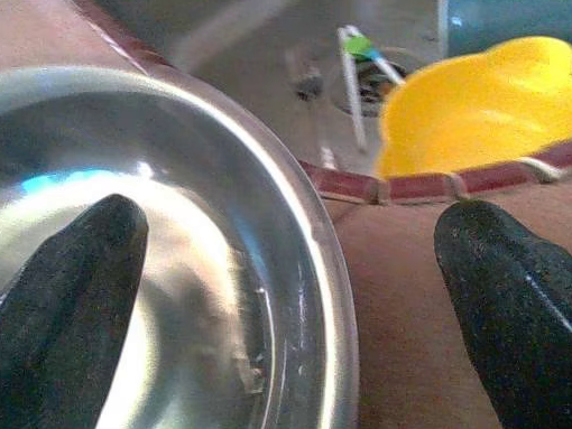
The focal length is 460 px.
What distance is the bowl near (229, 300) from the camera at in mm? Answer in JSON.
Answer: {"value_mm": 117}
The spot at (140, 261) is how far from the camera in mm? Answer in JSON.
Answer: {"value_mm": 94}
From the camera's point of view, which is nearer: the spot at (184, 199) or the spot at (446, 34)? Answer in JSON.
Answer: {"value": "spot at (184, 199)"}
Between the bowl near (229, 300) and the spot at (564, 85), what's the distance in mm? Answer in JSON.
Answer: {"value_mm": 240}
